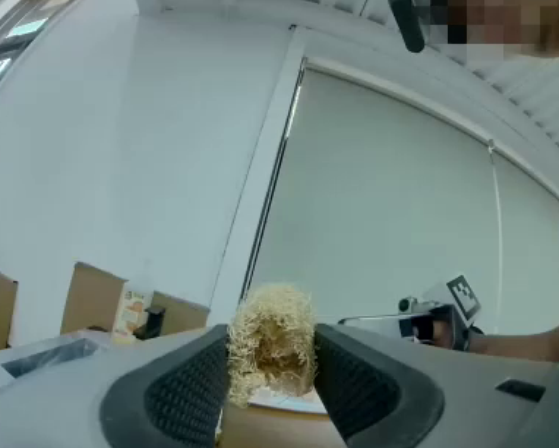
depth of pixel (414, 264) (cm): 119.1
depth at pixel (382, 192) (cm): 124.9
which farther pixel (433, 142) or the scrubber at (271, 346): pixel (433, 142)
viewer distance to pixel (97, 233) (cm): 78.1
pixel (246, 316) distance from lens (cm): 9.1
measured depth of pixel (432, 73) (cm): 126.0
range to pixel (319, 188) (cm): 119.9
